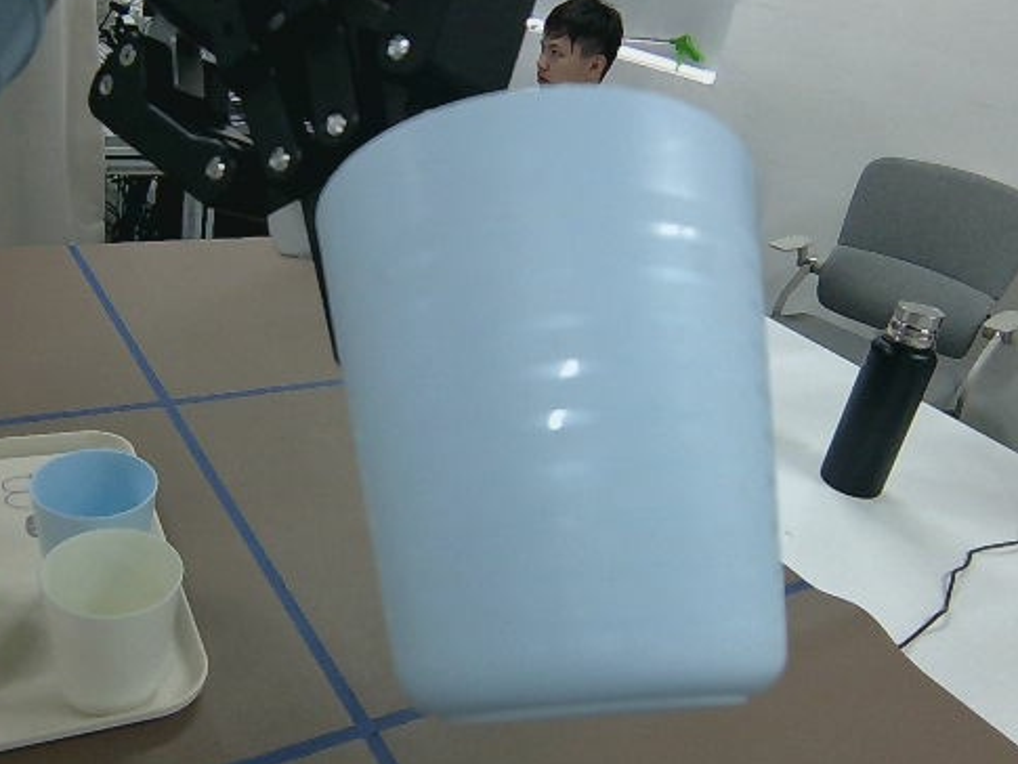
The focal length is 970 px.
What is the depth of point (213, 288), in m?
1.12
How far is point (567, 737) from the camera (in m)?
0.59
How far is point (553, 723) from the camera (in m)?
0.60
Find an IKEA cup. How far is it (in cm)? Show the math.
Location: (544, 252)
Edges: (531, 90), (571, 713)
Span in pixels = √((571 − 531)² + (713 − 90)²) = 624 px
Physical span ≈ 9.6 cm
Depth = focal length × physical span ÷ span in pixels = 970 × 9.6 ÷ 624 = 14.9 cm
